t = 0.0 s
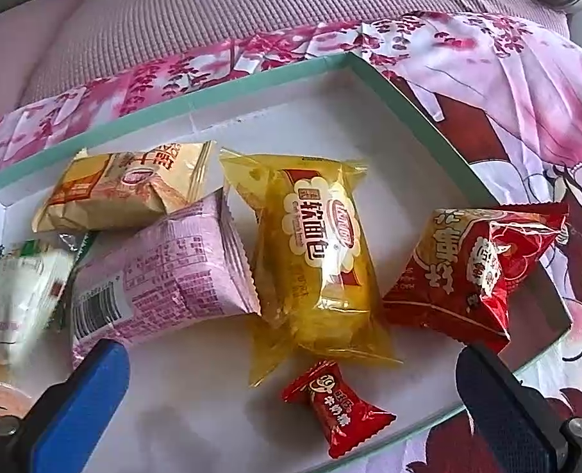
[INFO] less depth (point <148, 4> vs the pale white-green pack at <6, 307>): the pale white-green pack at <6, 307>
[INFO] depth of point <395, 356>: 166 mm
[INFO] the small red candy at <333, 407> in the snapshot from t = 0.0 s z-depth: 145 mm
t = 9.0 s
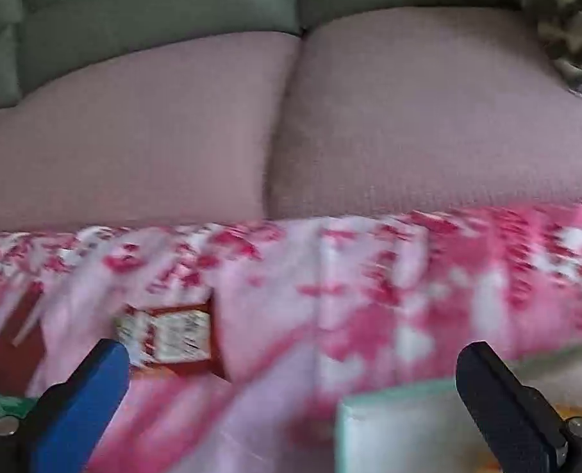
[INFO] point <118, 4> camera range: 730 mm
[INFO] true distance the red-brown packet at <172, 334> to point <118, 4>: 840 mm
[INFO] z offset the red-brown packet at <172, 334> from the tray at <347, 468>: 73 mm
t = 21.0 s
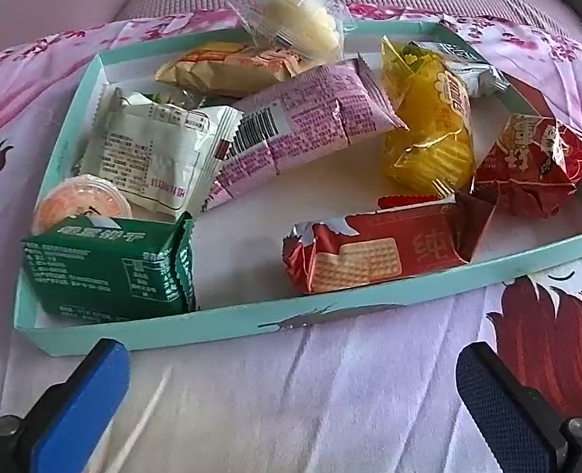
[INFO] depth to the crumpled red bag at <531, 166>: 168 mm
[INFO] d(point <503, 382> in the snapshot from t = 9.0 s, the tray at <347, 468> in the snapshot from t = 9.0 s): 108 mm
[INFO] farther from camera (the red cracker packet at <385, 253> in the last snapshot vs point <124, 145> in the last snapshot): point <124, 145> in the last snapshot
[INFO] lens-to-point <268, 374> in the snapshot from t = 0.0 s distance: 164 mm
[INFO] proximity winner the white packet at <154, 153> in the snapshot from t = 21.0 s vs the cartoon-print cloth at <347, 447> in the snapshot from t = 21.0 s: the cartoon-print cloth
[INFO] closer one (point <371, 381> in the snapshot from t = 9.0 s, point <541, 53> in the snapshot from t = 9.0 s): point <371, 381> in the snapshot from t = 9.0 s
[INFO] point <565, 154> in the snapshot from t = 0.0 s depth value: 231 mm
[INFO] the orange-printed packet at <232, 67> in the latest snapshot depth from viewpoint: 226 mm
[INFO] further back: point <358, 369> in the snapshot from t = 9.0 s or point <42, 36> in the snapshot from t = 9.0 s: point <42, 36> in the snapshot from t = 9.0 s
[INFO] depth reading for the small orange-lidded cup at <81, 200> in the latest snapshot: 161 mm
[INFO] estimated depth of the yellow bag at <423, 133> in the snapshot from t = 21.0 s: 173 mm
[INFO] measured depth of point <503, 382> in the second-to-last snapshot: 82 mm
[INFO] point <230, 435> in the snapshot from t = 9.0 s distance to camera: 204 mm
